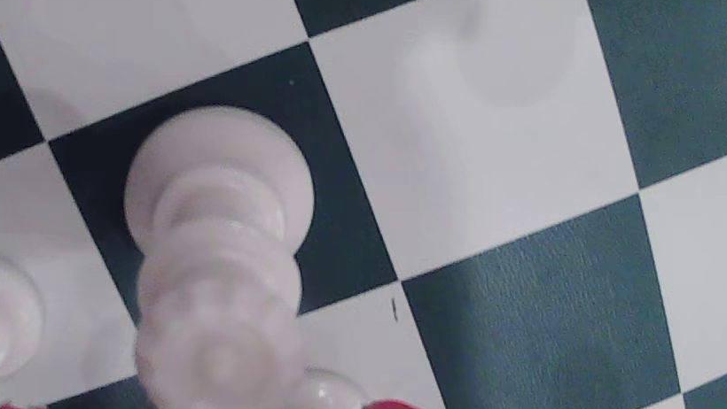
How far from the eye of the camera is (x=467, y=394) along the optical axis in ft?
0.533

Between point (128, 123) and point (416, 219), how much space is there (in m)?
0.041

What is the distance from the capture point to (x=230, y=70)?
0.141 meters

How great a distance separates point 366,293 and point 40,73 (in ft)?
0.179

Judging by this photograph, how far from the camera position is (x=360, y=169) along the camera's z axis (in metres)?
0.148

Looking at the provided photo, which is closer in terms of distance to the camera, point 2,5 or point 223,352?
point 223,352

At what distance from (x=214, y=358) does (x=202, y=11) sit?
53 millimetres

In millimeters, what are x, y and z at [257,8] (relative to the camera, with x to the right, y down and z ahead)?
(-13, -25, 138)

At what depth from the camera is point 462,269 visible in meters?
0.155

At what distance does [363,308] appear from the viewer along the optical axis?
155 millimetres

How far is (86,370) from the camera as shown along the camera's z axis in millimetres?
154

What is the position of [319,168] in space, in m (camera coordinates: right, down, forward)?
(-0.006, -0.005, 0.147)

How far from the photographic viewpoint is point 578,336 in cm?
16.1

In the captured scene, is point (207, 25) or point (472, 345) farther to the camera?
point (472, 345)

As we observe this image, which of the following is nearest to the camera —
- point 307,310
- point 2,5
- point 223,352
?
point 223,352

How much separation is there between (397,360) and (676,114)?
5.4 centimetres

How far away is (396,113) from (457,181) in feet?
0.043

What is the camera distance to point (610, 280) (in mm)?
158

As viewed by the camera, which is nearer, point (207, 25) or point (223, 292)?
point (223, 292)

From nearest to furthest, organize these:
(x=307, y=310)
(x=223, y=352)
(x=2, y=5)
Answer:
(x=223, y=352)
(x=2, y=5)
(x=307, y=310)

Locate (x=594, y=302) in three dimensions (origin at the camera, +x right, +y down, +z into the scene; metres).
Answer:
(0.035, 0.014, 0.159)

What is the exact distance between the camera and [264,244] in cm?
12.0
